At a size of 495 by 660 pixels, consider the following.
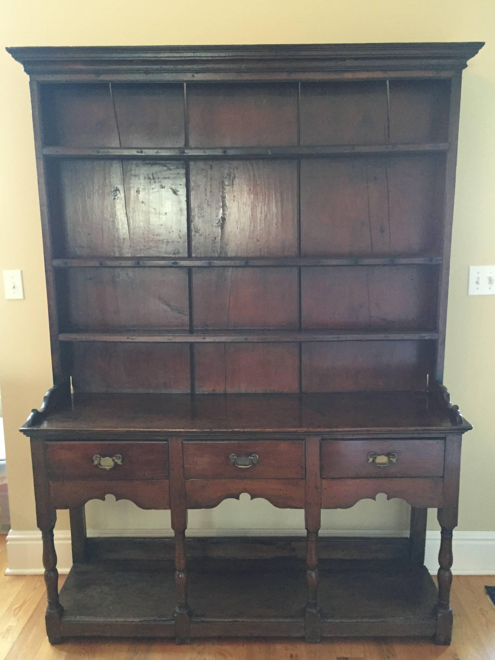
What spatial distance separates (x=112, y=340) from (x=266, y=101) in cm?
105

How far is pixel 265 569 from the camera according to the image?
2.00m

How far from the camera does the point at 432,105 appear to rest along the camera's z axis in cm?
185

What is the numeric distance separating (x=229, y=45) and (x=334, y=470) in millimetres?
1424

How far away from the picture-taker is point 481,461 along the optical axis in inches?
82.3

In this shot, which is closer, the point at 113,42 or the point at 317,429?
the point at 317,429

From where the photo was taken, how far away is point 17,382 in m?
2.09

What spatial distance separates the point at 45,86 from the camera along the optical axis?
179cm

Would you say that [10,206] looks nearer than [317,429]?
No

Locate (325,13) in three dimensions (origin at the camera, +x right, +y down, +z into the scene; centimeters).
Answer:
(29, -118, 186)

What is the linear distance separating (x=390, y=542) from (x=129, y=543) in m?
1.10

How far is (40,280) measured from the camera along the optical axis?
2033 millimetres

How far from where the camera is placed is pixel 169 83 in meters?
1.78

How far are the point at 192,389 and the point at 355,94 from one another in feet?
4.20

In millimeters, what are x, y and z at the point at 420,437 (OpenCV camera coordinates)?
(567, 353, 1616)

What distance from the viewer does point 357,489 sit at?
1641 millimetres

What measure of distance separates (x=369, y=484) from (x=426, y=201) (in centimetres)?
107

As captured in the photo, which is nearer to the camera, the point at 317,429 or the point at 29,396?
the point at 317,429

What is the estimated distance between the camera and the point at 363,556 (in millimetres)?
2072

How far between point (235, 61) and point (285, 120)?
290 millimetres

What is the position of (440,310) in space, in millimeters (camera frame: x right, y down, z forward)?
(697, -70, 1787)
